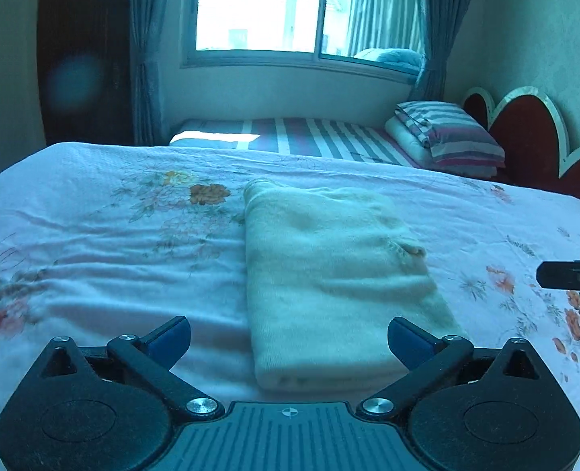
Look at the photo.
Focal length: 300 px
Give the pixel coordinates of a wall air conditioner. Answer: I don't see the wall air conditioner anywhere in the frame.
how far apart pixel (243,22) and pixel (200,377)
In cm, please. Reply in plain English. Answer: About 210.6 cm, straight-line.
